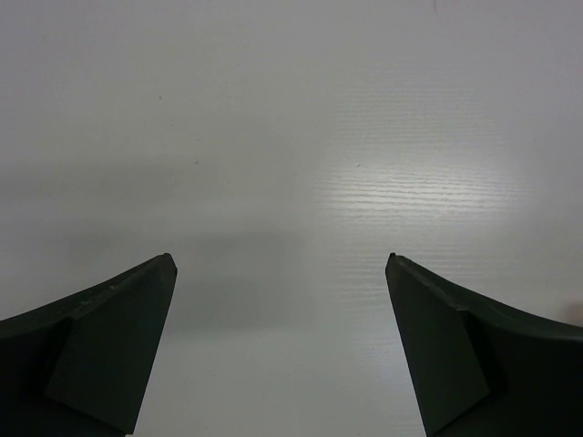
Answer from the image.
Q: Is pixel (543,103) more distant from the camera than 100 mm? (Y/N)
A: Y.
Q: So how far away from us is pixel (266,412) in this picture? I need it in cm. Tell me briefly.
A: From where the picture was taken, pixel (266,412) is about 27.2 cm away.
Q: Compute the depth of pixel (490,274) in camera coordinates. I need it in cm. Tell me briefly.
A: Seen from the camera, pixel (490,274) lies at a depth of 27.8 cm.
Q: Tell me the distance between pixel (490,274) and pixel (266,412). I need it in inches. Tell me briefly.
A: The 3D distance between pixel (490,274) and pixel (266,412) comes to 8.0 in.
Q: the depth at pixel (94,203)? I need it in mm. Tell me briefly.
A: In this image, the depth of pixel (94,203) is roughly 255 mm.
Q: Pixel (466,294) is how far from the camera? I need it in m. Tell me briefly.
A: Along the camera's viewing axis, pixel (466,294) is 0.098 m out.
